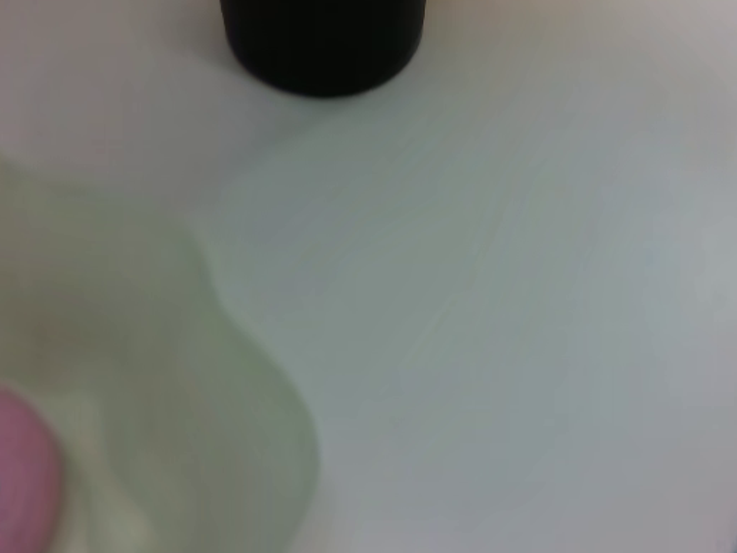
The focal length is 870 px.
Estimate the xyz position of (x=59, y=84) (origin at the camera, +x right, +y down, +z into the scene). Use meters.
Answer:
(-0.120, -0.075, 0.338)

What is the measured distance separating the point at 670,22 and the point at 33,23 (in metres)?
0.261

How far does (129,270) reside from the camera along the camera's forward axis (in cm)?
26.4

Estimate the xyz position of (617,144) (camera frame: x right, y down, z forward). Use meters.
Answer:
(0.094, -0.050, 0.331)

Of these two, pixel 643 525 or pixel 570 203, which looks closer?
pixel 643 525

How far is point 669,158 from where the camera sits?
0.328 meters

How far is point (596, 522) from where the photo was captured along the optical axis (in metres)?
0.263

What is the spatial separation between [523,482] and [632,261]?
0.295 feet

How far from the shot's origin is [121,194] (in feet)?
1.031

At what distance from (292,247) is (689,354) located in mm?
138

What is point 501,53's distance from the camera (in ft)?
1.153

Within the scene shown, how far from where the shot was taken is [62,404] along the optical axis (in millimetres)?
275

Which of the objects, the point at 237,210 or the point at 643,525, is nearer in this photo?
the point at 643,525

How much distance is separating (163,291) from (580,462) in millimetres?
139

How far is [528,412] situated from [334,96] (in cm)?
14.3

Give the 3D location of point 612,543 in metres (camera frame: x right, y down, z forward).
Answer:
(0.072, 0.079, 0.260)

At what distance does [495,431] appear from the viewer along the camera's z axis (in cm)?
27.5

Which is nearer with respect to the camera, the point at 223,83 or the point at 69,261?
the point at 69,261

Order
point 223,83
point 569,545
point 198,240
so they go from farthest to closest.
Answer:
point 223,83 → point 198,240 → point 569,545

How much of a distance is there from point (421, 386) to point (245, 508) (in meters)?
0.068

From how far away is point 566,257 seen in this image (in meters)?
0.306

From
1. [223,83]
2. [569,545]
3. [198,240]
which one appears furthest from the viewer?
[223,83]

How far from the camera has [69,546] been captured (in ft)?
0.838
